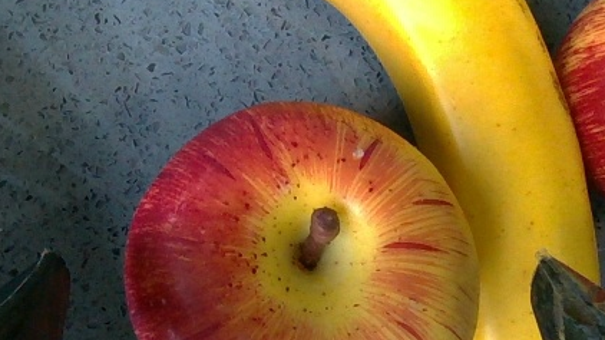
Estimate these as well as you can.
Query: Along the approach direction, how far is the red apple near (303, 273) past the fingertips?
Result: 0.006 m
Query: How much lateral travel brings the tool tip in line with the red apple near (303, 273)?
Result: right by 0.003 m
